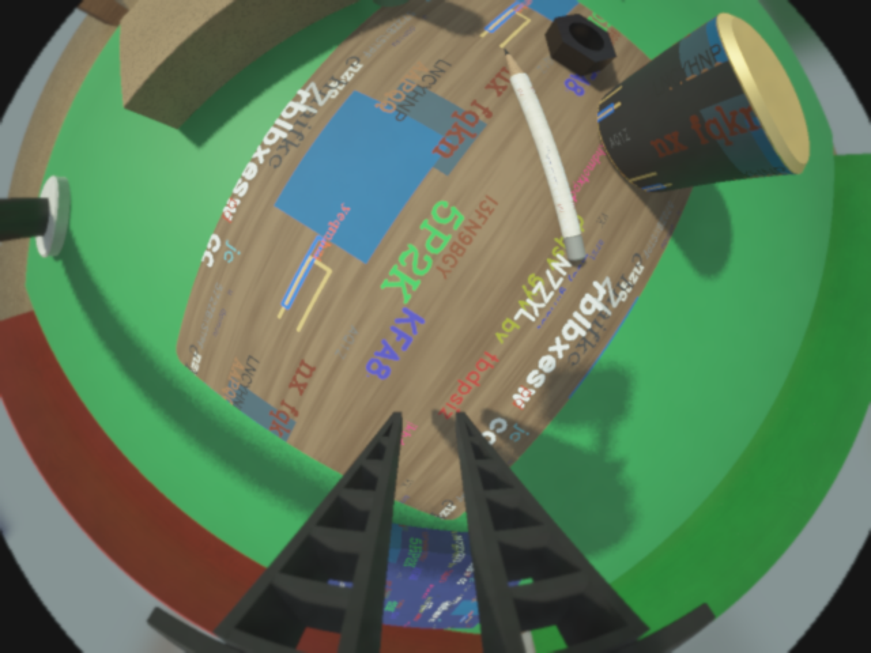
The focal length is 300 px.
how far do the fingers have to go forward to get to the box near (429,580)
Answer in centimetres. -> 1.1 centimetres.
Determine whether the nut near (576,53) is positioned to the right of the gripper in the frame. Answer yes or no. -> Yes.
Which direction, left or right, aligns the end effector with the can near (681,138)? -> Right.
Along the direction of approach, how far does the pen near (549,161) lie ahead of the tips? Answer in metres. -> 0.021 metres.
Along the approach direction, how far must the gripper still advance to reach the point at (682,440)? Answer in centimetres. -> 3.8 centimetres.
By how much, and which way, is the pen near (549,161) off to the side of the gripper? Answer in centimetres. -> 6.3 centimetres right.
